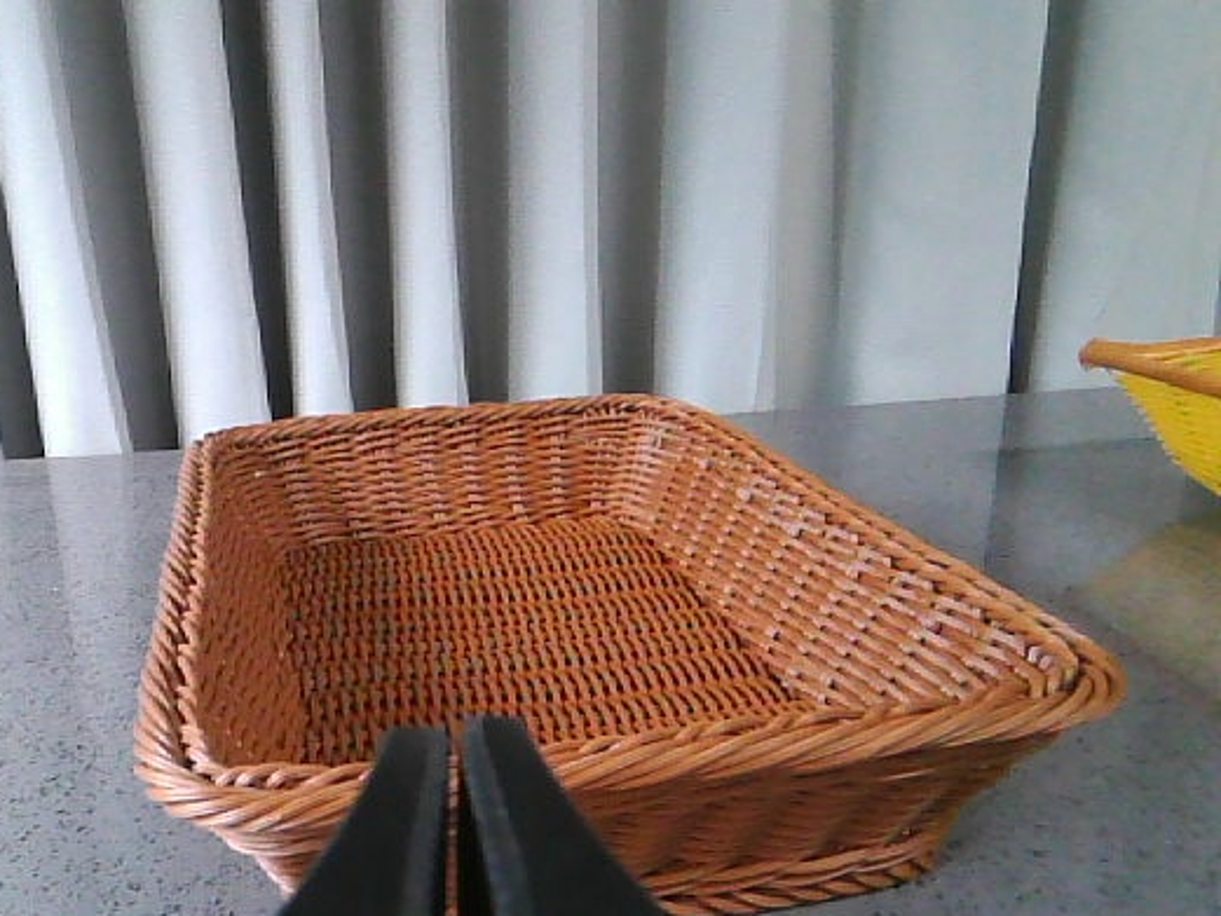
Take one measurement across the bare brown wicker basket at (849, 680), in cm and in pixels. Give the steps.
True size ≈ 24.9 cm
Edges: (156, 622), (1121, 689)
Apparent size = √((1121 - 156)² + (689 - 622)²) = 967 px
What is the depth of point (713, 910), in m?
0.30
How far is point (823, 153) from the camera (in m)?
0.76
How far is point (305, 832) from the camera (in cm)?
23.9
